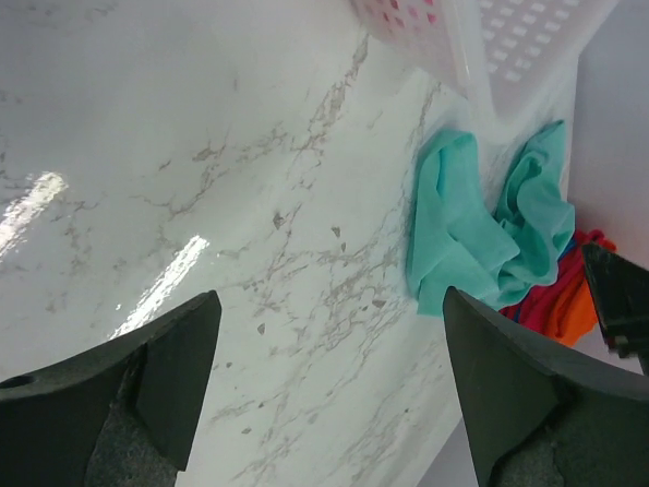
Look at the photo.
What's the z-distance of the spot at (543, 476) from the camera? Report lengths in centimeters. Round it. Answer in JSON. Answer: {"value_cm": 8}
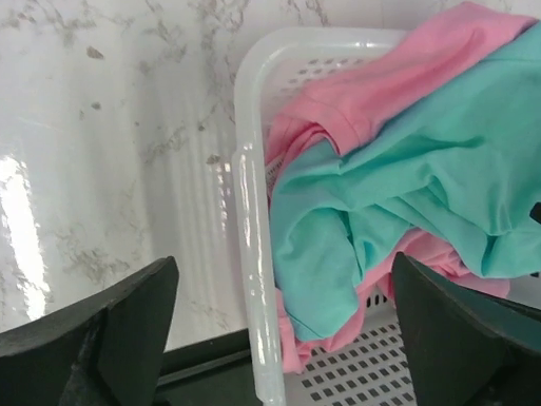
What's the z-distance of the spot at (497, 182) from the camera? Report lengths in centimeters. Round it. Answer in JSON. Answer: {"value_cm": 34}
